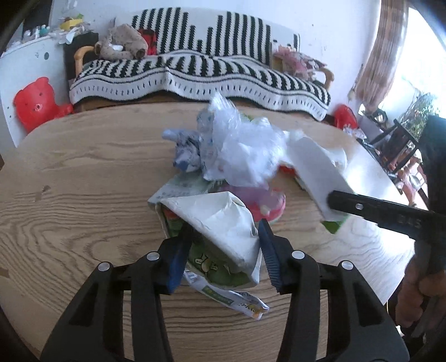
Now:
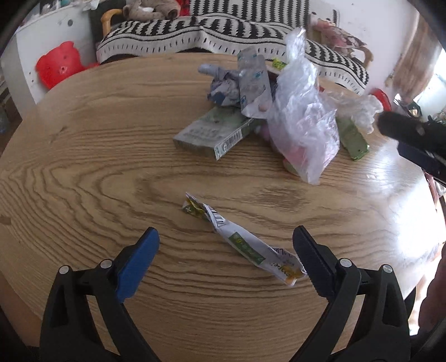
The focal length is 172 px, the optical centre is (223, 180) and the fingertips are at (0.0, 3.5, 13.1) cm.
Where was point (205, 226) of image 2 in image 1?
[182, 282]
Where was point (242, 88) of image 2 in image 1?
[201, 154]
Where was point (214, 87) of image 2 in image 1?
[178, 153]
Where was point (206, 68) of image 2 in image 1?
[169, 134]
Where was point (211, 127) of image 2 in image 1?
[181, 190]
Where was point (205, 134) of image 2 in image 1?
[177, 196]
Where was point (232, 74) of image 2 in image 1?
[193, 138]
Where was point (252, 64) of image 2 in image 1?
[208, 127]
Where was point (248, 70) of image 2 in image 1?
[205, 135]
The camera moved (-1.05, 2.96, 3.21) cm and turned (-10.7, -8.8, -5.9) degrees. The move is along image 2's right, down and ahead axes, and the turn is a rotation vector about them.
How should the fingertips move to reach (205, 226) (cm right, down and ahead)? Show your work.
In image 1: (182, 282)
Lens distortion: too large to triangulate
Estimated depth ≈ 12.9 cm
Right of the camera ≈ -1.4 cm
Down from the camera ≈ 3.6 cm
From the fingertips = (right, down, depth) − fingertips = (-1.4, 3.6, 12.9) − (0.0, 3.5, 13.1) = (-1.4, 0.1, -0.2) cm
Would closing now pinch that exact spot? yes
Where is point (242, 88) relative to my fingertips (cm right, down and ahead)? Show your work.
In image 1: (201, 154)
Lens distortion: too large to triangulate
Estimated depth ≈ 15.5 cm
Right of the camera ≈ 1.8 cm
Down from the camera ≈ -9.3 cm
From the fingertips = (right, down, depth) − fingertips = (1.8, -9.3, 15.5) − (0.0, 3.5, 13.1) = (1.8, -12.8, 2.4) cm
Would closing now pinch that exact spot? no
